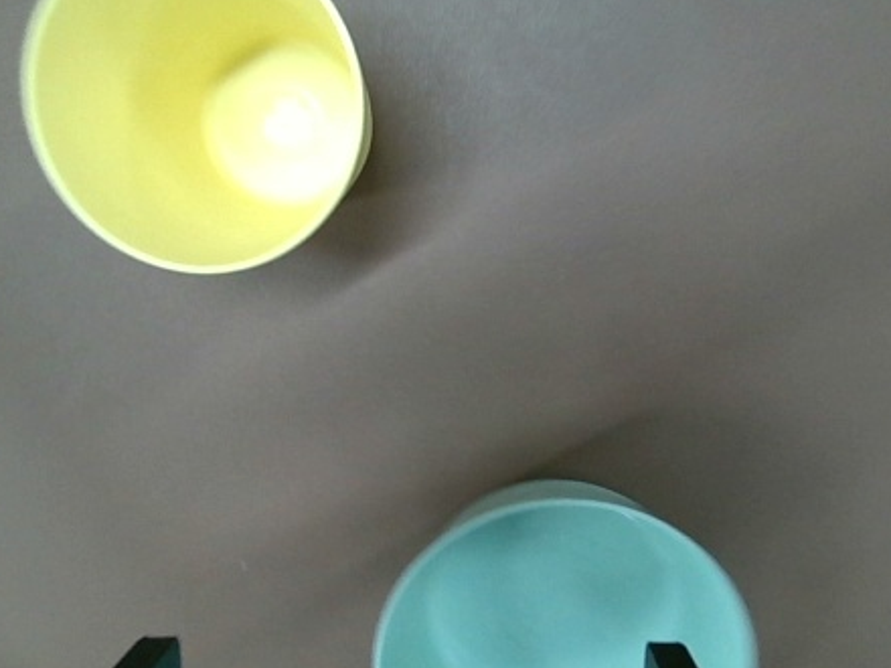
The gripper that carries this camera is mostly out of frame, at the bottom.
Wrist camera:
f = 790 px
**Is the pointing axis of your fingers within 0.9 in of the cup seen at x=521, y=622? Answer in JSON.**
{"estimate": false}

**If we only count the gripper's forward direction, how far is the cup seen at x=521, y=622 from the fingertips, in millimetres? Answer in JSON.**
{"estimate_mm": 120}

